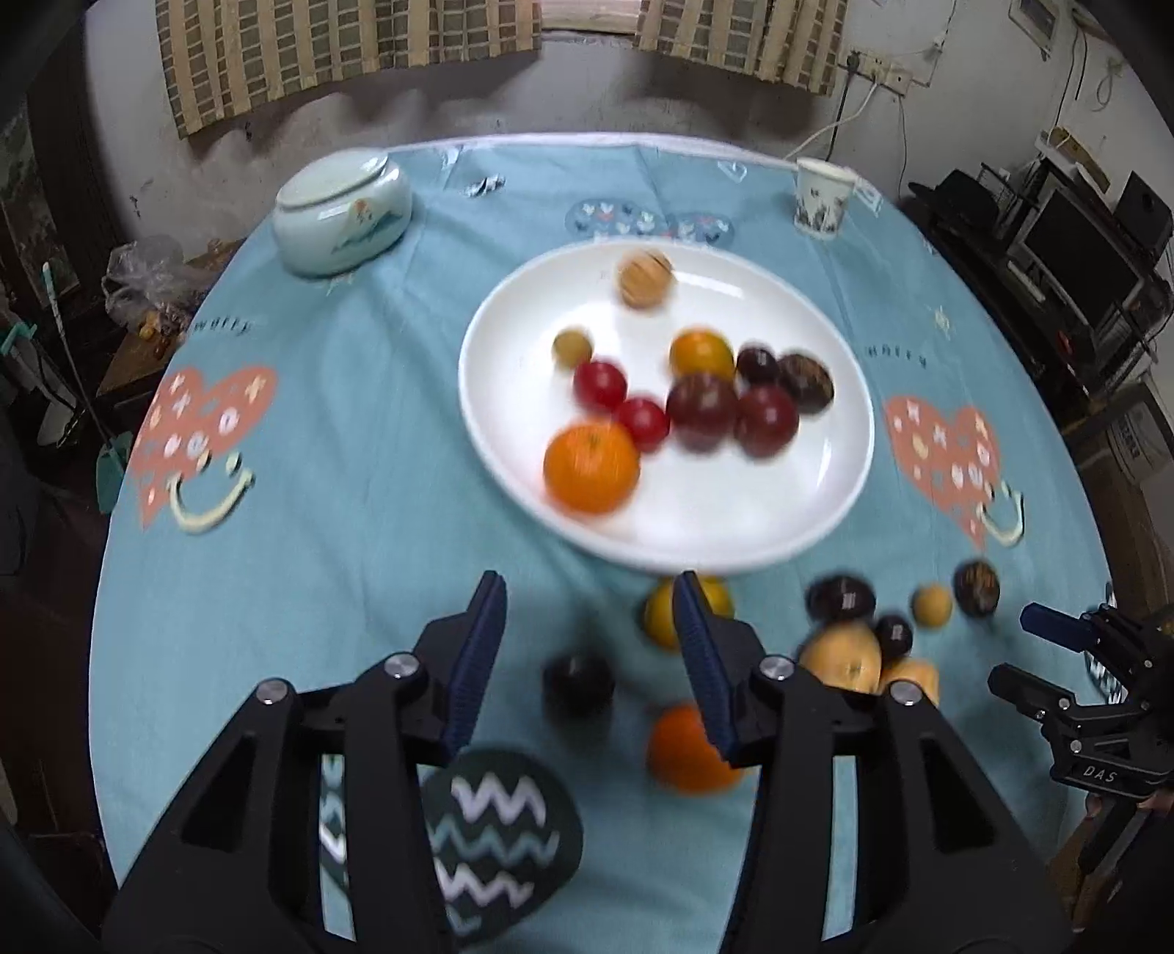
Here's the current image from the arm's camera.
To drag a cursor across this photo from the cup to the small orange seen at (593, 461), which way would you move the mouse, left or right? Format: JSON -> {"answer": "left"}
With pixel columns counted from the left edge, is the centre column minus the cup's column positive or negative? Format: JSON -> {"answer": "negative"}
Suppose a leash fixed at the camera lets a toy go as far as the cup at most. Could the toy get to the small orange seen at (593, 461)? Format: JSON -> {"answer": "yes"}
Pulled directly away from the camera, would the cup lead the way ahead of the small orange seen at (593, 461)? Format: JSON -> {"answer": "yes"}
